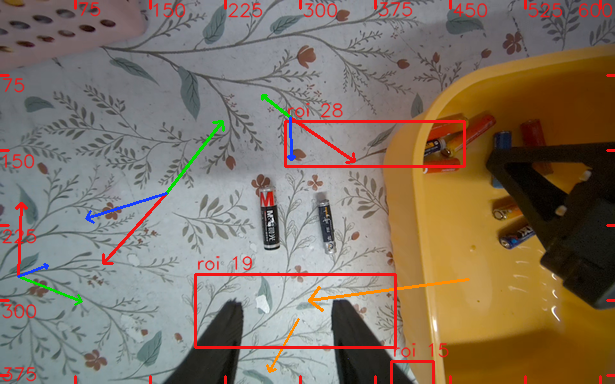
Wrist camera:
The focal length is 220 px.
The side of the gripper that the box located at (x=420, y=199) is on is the right.
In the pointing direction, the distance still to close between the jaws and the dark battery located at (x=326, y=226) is 8.6 cm.
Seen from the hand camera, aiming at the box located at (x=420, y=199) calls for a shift up.
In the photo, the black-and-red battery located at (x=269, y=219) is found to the left of the gripper.
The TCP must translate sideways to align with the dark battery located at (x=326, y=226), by 2.7 cm right.
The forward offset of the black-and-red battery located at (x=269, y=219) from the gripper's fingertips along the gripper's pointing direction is 8.3 cm.
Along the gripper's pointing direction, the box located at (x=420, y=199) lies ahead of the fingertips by 3.9 cm.
